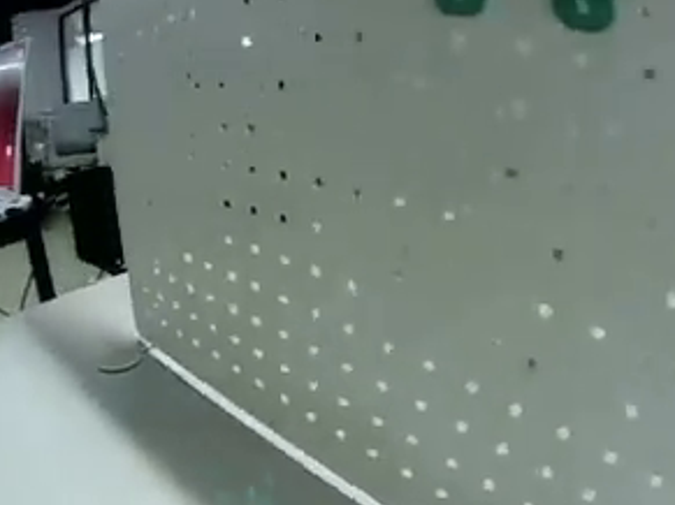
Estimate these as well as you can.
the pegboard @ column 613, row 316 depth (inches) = 6.9
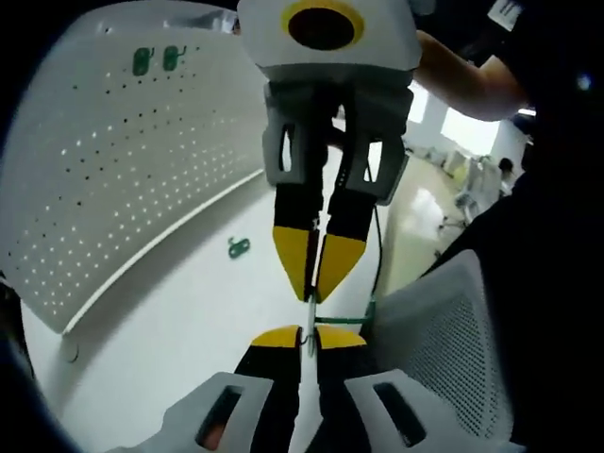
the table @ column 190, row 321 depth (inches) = 8.7
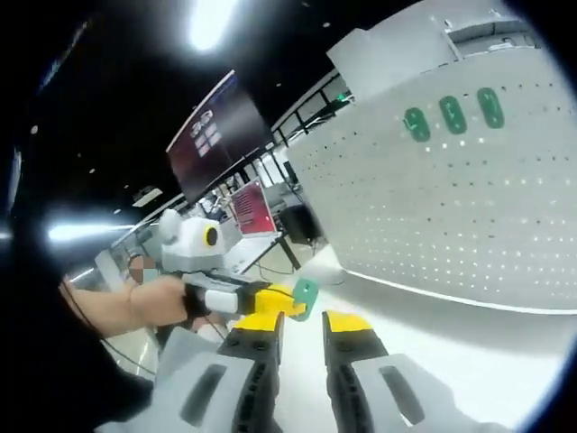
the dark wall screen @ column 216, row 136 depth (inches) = 25.3
